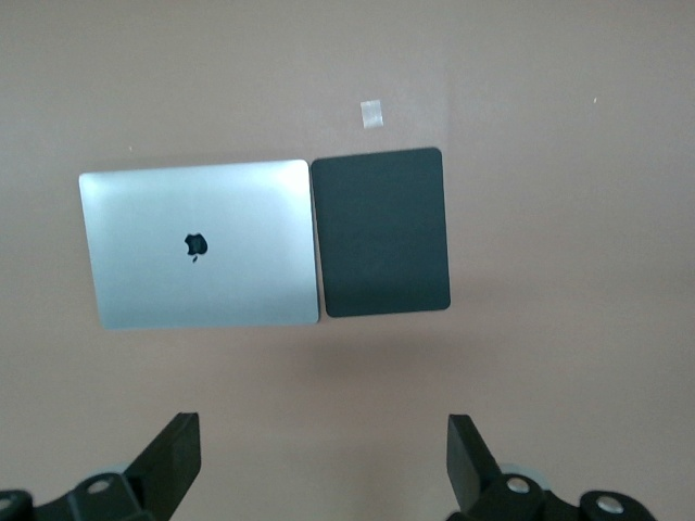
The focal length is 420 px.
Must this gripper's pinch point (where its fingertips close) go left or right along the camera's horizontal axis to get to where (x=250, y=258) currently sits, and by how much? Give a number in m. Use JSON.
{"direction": "left", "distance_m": 0.119}

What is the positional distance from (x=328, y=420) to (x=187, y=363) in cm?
21.4

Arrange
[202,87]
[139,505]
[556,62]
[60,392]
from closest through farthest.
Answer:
[139,505]
[556,62]
[202,87]
[60,392]

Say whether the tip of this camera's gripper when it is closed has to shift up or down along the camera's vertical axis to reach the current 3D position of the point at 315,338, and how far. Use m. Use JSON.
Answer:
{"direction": "down", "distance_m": 0.036}

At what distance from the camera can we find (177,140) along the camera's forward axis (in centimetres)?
53.8

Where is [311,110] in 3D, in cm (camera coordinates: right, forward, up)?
(-4.9, 52.1, 19.2)

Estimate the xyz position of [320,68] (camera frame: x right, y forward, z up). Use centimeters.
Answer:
(-3.7, 51.2, 24.0)

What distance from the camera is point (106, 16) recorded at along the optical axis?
518 millimetres

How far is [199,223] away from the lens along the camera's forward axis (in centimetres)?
53.8

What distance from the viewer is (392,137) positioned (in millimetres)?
520

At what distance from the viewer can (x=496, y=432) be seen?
576 mm

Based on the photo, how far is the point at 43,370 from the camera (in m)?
0.61

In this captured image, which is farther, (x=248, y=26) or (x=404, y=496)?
(x=404, y=496)

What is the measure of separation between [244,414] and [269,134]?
1.267 ft

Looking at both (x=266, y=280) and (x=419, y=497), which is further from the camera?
(x=419, y=497)

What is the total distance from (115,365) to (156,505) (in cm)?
56.0

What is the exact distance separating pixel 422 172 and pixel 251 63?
251 mm

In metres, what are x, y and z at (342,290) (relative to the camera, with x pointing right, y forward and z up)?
(-0.011, 0.554, -0.033)

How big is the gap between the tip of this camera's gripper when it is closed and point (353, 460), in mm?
485

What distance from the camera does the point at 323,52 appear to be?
0.51m

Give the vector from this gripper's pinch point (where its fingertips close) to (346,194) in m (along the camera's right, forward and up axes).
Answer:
(0.005, 0.369, 0.151)

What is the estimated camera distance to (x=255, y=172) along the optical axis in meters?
0.53

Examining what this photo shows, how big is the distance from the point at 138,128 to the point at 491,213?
464 millimetres

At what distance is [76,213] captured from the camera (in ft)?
1.85

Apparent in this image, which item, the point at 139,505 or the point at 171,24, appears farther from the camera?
the point at 171,24

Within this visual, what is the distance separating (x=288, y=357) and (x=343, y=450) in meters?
0.16

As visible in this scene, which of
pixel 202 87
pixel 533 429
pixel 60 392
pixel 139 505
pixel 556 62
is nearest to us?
pixel 139 505
